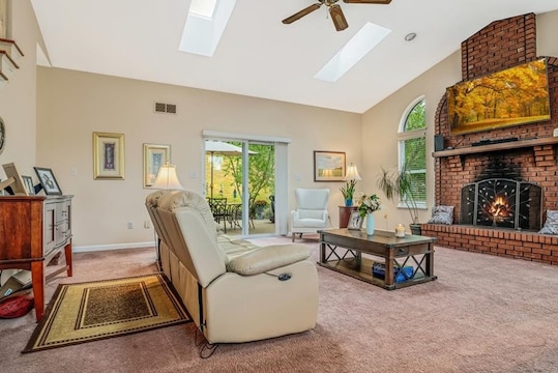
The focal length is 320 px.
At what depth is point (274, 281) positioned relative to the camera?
1981 millimetres

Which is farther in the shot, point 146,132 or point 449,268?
point 146,132

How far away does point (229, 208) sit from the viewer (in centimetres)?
646

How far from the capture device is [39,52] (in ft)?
14.6

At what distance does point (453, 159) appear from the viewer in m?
5.62

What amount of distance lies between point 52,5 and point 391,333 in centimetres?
494

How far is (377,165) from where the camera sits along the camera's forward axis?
720 cm

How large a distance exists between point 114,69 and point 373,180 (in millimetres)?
5475

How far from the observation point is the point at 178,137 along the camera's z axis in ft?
18.5

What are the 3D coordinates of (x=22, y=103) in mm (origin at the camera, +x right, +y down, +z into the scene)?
(-2734, -885, 3481)

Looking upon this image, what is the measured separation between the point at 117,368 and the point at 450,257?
14.0 feet

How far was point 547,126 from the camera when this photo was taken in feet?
14.7

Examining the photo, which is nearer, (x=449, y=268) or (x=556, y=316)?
(x=556, y=316)

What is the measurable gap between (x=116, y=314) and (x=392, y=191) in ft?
18.5

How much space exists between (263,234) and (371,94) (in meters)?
3.71

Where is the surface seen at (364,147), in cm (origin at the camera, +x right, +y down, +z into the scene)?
(203, -91, 755)

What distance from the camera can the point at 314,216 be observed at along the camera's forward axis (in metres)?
6.17

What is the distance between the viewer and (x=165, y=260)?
340 centimetres

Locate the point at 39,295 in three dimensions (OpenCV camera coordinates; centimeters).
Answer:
(-170, 78, 230)

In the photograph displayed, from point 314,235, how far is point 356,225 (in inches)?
106

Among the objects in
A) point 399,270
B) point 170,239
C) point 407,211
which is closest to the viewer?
point 170,239

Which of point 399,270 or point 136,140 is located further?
point 136,140

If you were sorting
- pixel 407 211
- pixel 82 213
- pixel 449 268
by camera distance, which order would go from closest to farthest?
pixel 449 268 → pixel 82 213 → pixel 407 211
